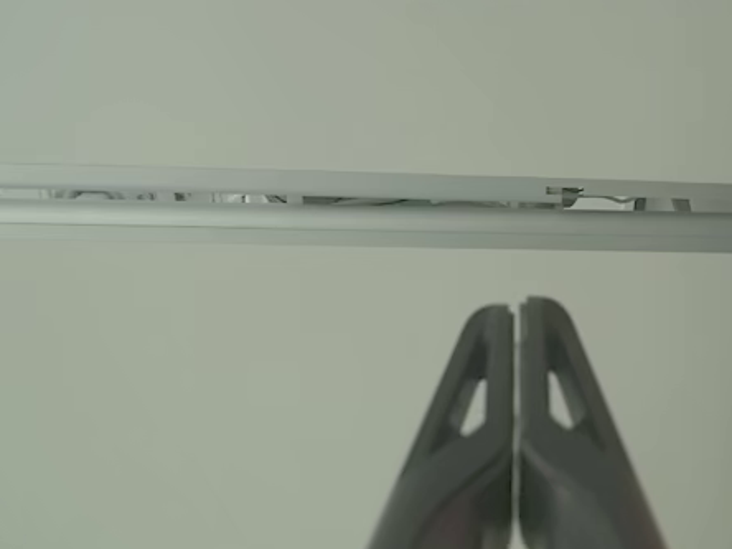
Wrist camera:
1. I need to know which is nearer the camera, the spot at pixel (671,279) or the spot at pixel (437,23). Format: JSON
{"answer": "spot at pixel (437,23)"}
2. hey which is further back, the spot at pixel (406,241) or the spot at pixel (368,411)
Format: JSON
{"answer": "spot at pixel (368,411)"}
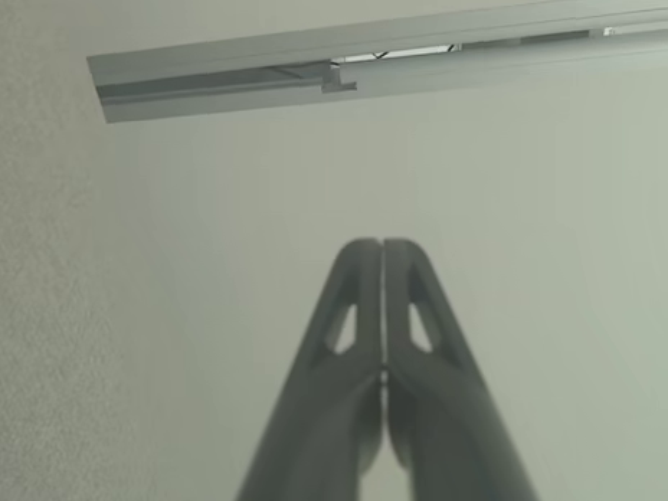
3. I need to know which is nearer the camera, the spot at pixel (547,386) or the spot at pixel (575,170). Format: JSON
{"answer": "spot at pixel (575,170)"}
4. hey which is further back, the spot at pixel (136,464) or the spot at pixel (190,0)
Format: JSON
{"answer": "spot at pixel (190,0)"}
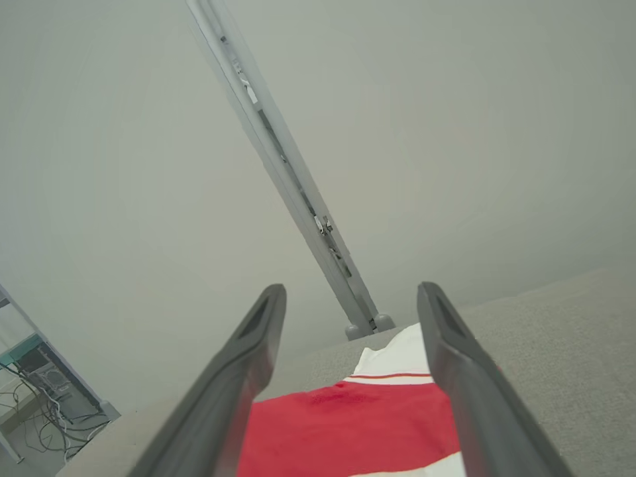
5. I need to know which is nearer the camera, the spot at pixel (607,415) or the spot at pixel (66,142). Format: JSON
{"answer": "spot at pixel (607,415)"}
6. hey which is further back, the spot at pixel (581,360) or the spot at pixel (330,183)
Format: JSON
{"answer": "spot at pixel (330,183)"}
